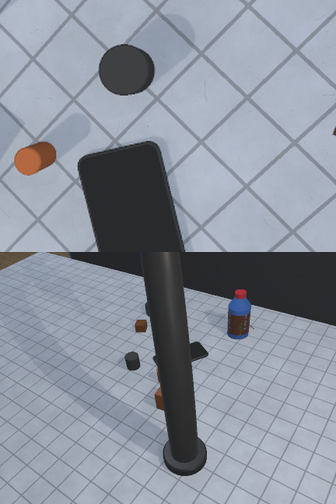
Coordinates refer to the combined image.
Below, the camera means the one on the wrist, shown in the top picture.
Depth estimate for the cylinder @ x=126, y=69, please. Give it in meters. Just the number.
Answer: 0.36
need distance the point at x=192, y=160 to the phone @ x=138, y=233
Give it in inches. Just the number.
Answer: 3
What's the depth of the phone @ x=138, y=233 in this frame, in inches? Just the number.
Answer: 16
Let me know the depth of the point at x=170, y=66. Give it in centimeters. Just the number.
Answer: 40
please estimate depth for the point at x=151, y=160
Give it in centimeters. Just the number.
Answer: 40
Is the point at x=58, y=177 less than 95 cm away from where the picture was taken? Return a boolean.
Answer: true
